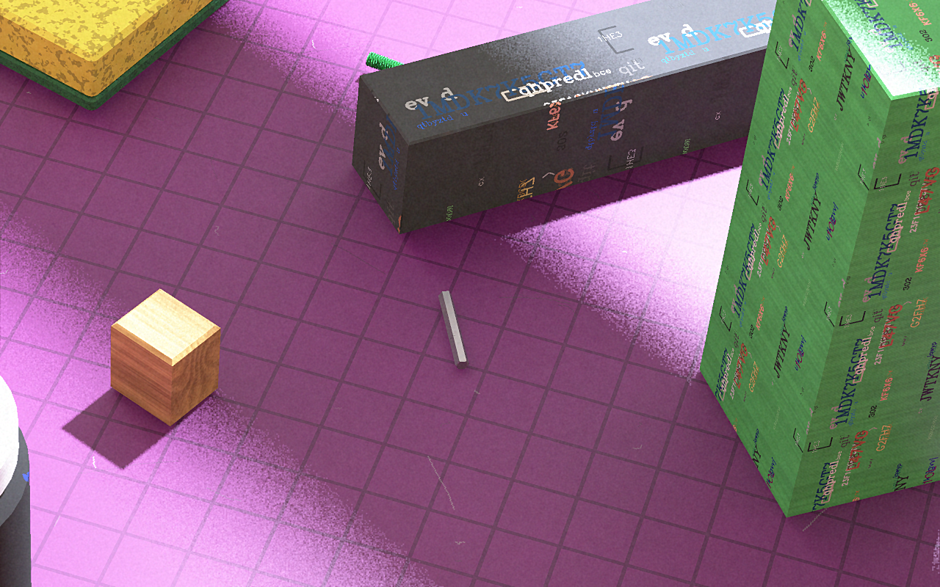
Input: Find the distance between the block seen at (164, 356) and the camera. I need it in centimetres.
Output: 101.4
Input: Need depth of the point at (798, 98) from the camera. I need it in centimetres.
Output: 95.7
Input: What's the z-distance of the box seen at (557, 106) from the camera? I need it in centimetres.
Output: 110.4
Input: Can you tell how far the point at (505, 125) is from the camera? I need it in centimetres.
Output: 109.8
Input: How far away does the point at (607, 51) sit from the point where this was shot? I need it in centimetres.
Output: 112.7
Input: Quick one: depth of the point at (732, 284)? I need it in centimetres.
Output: 103.4
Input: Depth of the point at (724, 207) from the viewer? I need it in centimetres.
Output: 114.0
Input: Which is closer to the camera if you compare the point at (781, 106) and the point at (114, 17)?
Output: point at (781, 106)
